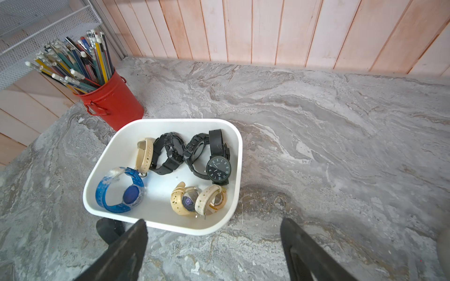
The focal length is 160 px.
Q1. If a bug swapped left and right in a detector, which object would it wrongly call the left one, the black dial watch seen at 218,170 or the blue watch seen at 121,192?
A. the blue watch
B. the black dial watch
A1. B.

Q2. Going left to right through the image, is the black dial watch seen at 218,170 the first of the blue watch seen at 121,192 and the black dial watch seen at 218,170 you would count?
A. yes
B. no
A2. B.

